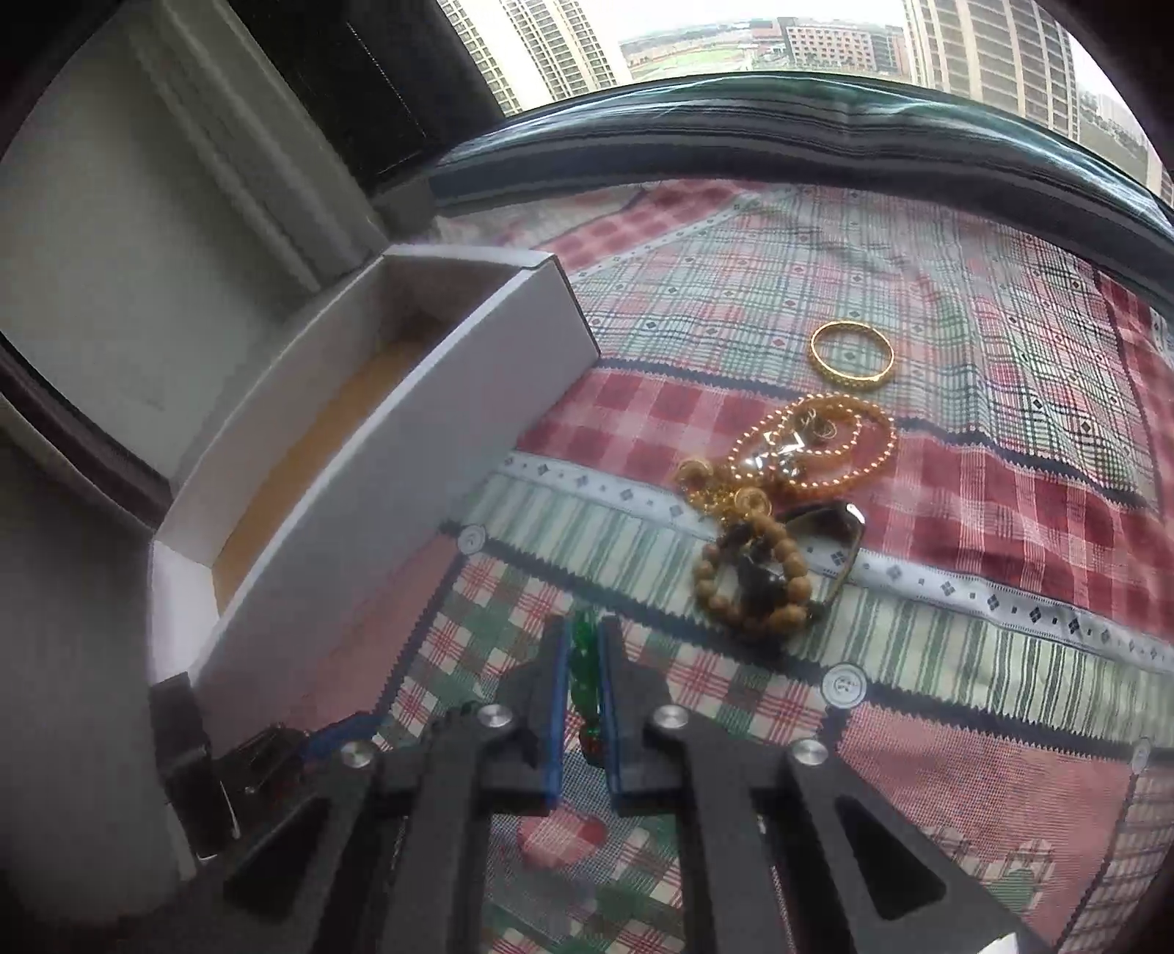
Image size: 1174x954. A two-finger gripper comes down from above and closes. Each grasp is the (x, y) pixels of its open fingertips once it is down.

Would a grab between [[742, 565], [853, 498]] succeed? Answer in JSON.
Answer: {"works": false, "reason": "finger_hits_object"}

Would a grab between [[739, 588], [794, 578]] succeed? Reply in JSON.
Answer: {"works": false, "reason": "finger_hits_object"}

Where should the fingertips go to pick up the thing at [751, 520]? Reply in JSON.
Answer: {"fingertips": [[699, 615], [834, 567]]}

